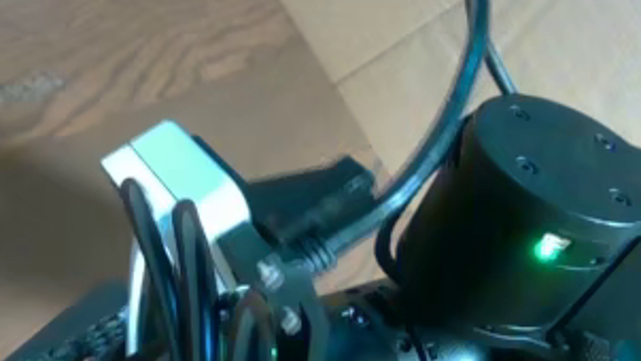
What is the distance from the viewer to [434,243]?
0.219 meters

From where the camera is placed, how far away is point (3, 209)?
0.437 meters

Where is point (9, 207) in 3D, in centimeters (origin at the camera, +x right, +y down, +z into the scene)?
(-21.1, 1.8, 44.1)

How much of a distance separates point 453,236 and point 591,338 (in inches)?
2.45

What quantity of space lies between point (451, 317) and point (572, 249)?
0.044 metres

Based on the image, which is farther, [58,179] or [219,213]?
[58,179]

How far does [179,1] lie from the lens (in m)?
0.740

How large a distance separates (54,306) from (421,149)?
31.7 cm

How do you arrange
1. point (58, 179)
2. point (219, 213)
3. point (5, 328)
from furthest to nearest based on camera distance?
point (58, 179)
point (5, 328)
point (219, 213)

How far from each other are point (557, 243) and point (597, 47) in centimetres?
70.8

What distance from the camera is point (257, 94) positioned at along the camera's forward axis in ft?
2.569

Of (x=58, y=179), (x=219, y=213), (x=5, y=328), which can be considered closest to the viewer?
(x=219, y=213)

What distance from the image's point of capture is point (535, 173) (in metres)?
0.204

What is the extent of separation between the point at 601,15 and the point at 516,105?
0.672 meters

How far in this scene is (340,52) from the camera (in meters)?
0.938

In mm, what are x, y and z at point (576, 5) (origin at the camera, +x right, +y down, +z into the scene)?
(280, -195, 838)

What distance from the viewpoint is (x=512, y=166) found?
0.664ft

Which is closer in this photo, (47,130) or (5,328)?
(5,328)

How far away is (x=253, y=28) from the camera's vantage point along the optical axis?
852 millimetres

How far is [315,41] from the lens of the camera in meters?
0.944

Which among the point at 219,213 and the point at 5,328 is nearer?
the point at 219,213

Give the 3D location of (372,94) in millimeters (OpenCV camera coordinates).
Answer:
(64, -112, 940)
